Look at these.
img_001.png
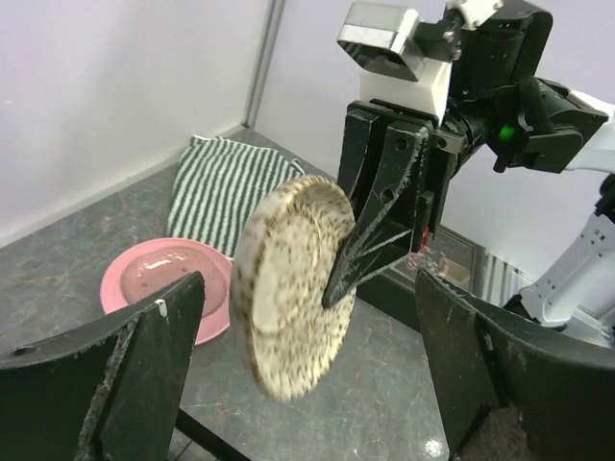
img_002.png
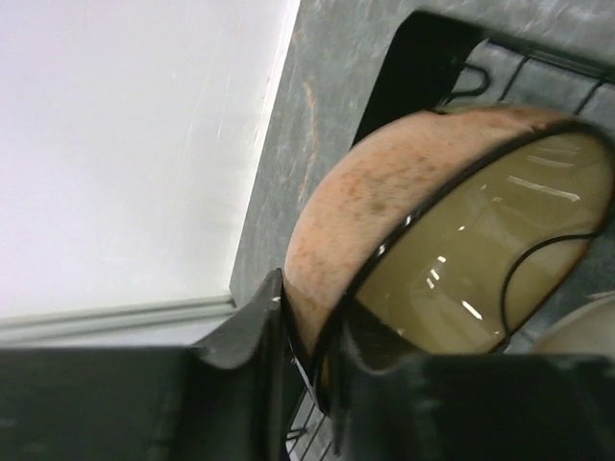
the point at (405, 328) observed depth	162 millimetres
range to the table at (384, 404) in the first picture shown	561 millimetres
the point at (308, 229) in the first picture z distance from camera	201 millimetres
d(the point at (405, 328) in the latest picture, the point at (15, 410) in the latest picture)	148 millimetres
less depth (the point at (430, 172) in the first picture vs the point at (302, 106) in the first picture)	the point at (430, 172) in the first picture
